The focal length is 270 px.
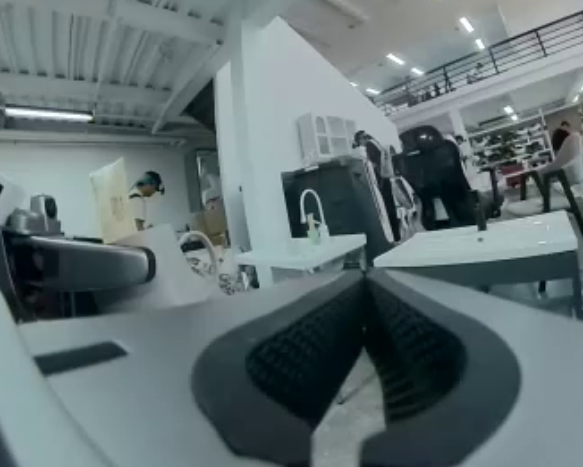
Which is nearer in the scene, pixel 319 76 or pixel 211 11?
pixel 211 11

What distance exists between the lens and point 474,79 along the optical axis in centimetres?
465.2

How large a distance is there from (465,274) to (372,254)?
1277 millimetres

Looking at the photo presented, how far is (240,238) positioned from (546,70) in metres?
6.432

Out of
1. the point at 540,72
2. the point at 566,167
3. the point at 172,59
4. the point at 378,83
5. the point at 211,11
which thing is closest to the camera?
the point at 566,167

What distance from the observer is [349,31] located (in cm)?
633.1

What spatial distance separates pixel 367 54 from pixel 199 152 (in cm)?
598.9

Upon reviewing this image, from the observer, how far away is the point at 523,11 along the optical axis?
317.1 cm

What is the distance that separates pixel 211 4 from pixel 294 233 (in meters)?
2.135

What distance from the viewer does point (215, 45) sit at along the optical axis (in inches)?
86.78

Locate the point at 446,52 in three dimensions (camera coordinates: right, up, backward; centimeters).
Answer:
(451.8, 530.6, -592.3)

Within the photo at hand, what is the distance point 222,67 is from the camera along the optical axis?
2.675 m

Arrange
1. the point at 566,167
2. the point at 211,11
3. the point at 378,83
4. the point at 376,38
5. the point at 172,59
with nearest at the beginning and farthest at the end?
the point at 566,167 → the point at 211,11 → the point at 172,59 → the point at 376,38 → the point at 378,83

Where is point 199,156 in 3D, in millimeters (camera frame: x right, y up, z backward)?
(-1240, 942, -3544)

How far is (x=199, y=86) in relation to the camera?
3.030 meters

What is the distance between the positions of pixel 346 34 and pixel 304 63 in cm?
453.6

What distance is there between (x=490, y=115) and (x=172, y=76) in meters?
7.099

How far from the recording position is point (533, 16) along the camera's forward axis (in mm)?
3041

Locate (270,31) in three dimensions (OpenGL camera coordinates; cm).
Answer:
(-45.3, 272.3, -313.7)

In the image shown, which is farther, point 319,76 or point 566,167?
point 319,76

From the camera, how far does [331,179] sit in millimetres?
2013

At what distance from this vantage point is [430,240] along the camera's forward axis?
1089mm
